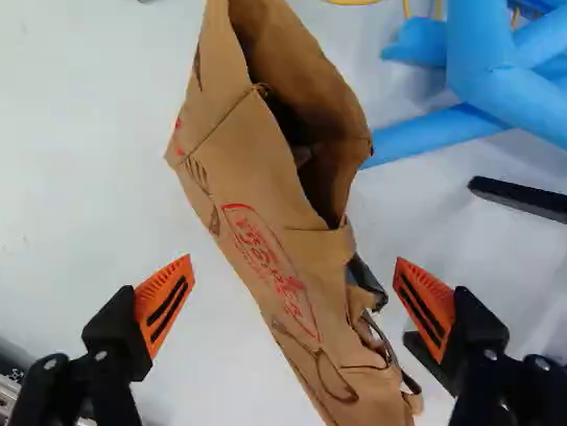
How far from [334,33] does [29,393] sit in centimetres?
47.1

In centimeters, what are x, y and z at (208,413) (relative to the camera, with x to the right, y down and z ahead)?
(-15.6, 41.7, 52.9)

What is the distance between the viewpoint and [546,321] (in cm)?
58.3

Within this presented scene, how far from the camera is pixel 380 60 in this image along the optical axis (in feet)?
1.287

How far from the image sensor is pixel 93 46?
1.136 ft

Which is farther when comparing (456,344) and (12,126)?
(12,126)

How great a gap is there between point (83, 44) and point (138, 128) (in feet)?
0.415

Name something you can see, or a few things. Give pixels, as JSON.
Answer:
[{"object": "paper bag", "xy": [268, 245]}]

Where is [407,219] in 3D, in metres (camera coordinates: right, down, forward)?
(0.240, 0.013, 0.476)

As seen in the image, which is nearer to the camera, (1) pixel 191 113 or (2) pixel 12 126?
(1) pixel 191 113

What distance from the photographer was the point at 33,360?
0.457 meters

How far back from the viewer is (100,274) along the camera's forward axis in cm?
42.9

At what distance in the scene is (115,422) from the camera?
0.278 feet

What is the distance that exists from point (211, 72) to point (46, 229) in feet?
1.470

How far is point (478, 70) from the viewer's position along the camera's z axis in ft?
0.861

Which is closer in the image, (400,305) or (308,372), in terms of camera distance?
(308,372)

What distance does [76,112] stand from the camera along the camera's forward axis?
365 millimetres

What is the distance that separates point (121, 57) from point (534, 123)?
1.771ft
